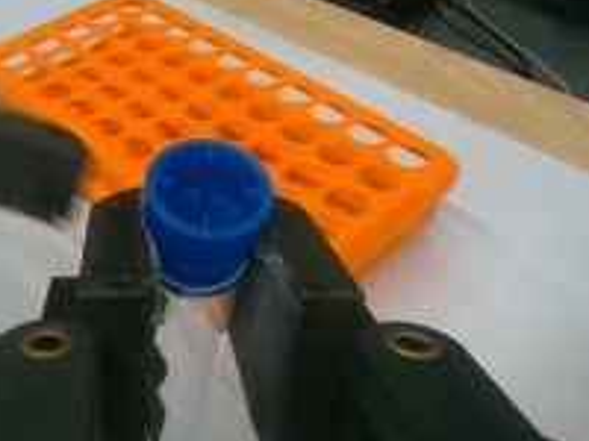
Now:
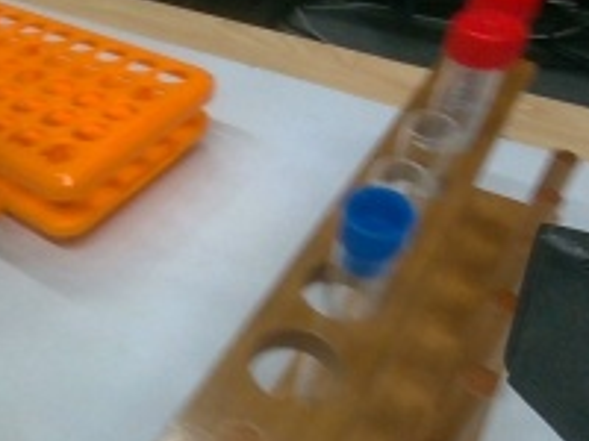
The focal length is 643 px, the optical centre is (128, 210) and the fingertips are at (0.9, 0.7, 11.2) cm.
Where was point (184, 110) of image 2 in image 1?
[423, 205]
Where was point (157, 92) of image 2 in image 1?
[392, 177]
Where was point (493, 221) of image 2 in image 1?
out of view
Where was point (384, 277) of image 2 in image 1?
out of view
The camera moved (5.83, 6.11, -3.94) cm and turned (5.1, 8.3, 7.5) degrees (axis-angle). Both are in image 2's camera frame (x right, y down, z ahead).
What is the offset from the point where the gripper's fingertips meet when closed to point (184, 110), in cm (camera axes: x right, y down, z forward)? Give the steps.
In image 1: (423, 205)
Lens distortion: small
Corrected for the turn = (423, 205) rotated by (-5.1, -8.3, -7.5) degrees = (318, 230)
Disparity in x = 318 - 184 = 134 px
Pixels from centre = 318 - 128 = 190 px
Depth = (focal length * move right - pixels from centre * move ahead) / disparity = (643 * 5.83 - 190 * (-3.94)) / 134 = (3748.69 - (-748.6)) / 134 = 4497.29 / 134 = 33.6 cm
Right of the camera = (x - centre x) * depth / focal length = (184 - 128) * 33.6 / 643 = 2.9 cm
Down from the camera = (y - centre y) * depth / focal length = (110 - 210) * 33.6 / 643 = -5.2 cm
Offset = (right, down, depth) - fingertips = (2.9, -5.2, 33.6) - (0.9, 0.7, 11.2) = (2.0, -5.9, 22.4) cm
Would the fingertips close on that exact spot? no
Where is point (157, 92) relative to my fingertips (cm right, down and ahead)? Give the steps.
In image 1: (392, 177)
Lens distortion: small
Corrected for the turn = (392, 177) rotated by (-5.1, -8.3, -7.5) degrees = (286, 208)
Disparity in x = 286 - 157 = 129 px
Pixels from centre = 286 - 128 = 158 px
Depth = (focal length * move right - pixels from centre * move ahead) / disparity = (643 * 5.83 - 158 * (-3.94)) / 129 = (3748.69 - (-622.52)) / 129 = 4371.21 / 129 = 33.9 cm
Right of the camera = (x - centre x) * depth / focal length = (157 - 128) * 33.9 / 643 = 1.5 cm
Down from the camera = (y - centre y) * depth / focal length = (92 - 210) * 33.9 / 643 = -6.2 cm
Offset = (right, down, depth) - fingertips = (1.5, -6.2, 33.9) - (0.9, 0.7, 11.2) = (0.6, -6.9, 22.7) cm
Would the fingertips close on that exact spot? no
